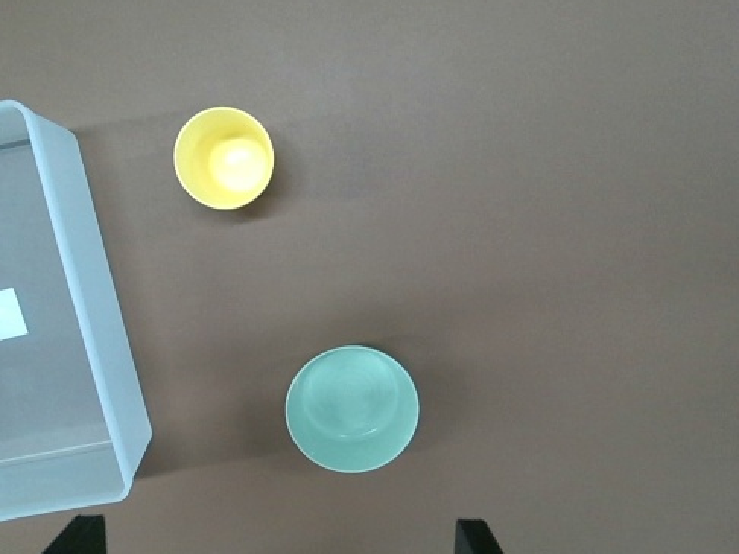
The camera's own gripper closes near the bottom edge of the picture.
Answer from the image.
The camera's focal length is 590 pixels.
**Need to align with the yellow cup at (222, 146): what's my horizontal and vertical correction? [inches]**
Left: 3.1 inches / up: 6.7 inches

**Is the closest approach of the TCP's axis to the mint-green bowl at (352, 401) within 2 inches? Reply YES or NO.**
NO

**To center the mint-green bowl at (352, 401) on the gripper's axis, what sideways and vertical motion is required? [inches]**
Right: 1.6 inches / down: 2.7 inches

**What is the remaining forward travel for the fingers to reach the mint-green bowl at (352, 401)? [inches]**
16.1 inches

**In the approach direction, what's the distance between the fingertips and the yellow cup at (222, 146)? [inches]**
14.8 inches

